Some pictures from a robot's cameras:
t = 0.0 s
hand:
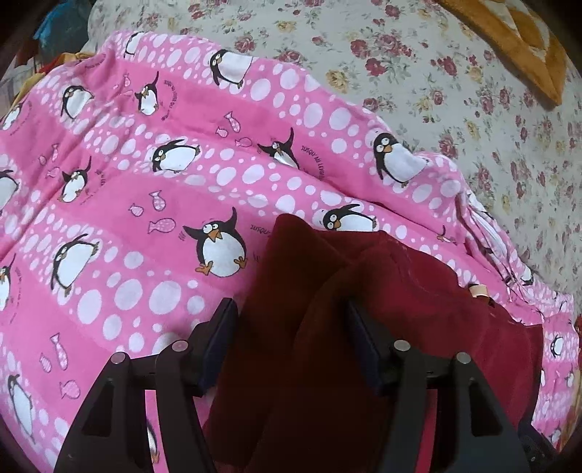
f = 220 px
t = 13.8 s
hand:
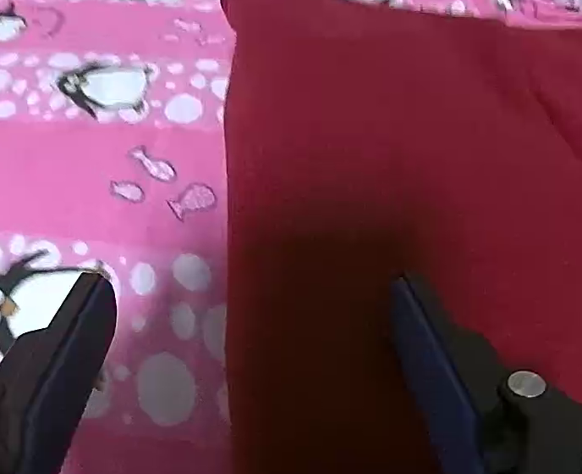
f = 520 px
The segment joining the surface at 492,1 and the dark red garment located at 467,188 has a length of 310 mm.
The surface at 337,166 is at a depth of 155 mm.
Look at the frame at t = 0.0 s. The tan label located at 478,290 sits 178 mm from the camera.
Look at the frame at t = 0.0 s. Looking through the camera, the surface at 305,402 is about 88 mm away.
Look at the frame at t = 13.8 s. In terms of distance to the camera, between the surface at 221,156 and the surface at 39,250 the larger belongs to the surface at 221,156.
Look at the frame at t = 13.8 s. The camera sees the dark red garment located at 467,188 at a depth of 155 mm.
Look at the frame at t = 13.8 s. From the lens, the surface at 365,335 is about 133 mm away.
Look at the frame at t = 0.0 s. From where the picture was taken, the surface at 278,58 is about 181 mm away.
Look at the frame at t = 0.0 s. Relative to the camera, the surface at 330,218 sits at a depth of 200 mm.
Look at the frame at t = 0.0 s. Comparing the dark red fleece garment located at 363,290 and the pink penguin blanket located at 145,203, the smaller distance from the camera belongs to the dark red fleece garment.
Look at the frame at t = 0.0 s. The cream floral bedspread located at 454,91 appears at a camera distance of 160 mm.
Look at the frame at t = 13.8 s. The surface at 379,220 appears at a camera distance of 148 mm.
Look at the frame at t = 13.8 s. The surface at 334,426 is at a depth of 124 mm.
